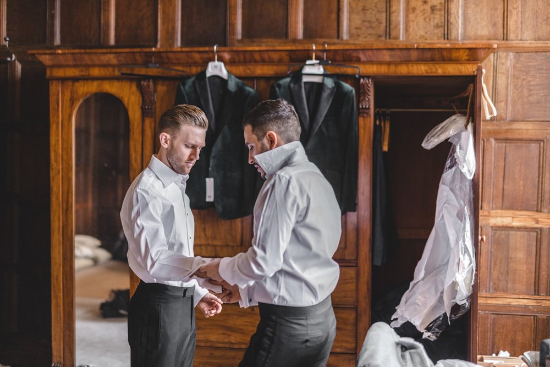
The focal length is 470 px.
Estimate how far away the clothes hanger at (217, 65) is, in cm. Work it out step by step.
Edge pixels: (216, 44), (216, 76)
True span ≈ 18.6 cm
Apparent span = 76 - 44 = 32 px
Distance = focal length * true span / apparent span = 470 * 18.6 / 32 = 273.2 cm
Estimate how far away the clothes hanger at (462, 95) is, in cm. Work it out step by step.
Edge pixels: (469, 84), (465, 126)
True span ≈ 24.8 cm
Apparent span = sqrt((469 - 465)^2 + (126 - 84)^2) = 42 px
Distance = focal length * true span / apparent span = 470 * 24.8 / 42 = 277.5 cm
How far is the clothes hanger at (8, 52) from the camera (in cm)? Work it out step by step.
Edge pixels: (7, 36), (7, 63)
True span ≈ 20.5 cm
Apparent span = 63 - 36 = 27 px
Distance = focal length * true span / apparent span = 470 * 20.5 / 27 = 356.9 cm
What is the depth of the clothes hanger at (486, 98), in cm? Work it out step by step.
Edge pixels: (482, 69), (492, 118)
True span ≈ 28.3 cm
Apparent span = sqrt((492 - 482)^2 + (118 - 69)^2) = 50 px
Distance = focal length * true span / apparent span = 470 * 28.3 / 50 = 266.0 cm
